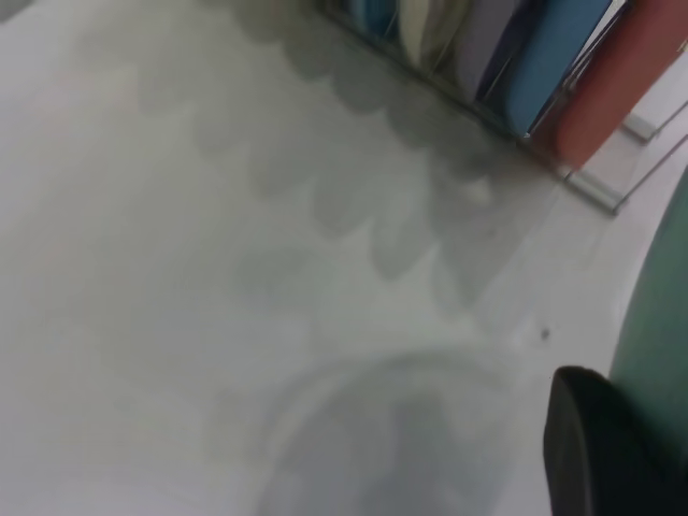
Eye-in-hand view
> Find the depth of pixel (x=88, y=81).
0.352 m
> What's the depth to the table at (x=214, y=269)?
0.319 m
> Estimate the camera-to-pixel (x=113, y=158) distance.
0.333 m
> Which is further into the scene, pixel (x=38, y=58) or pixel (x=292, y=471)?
pixel (x=38, y=58)
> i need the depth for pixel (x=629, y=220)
0.437 m
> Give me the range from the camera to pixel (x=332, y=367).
0.313 m
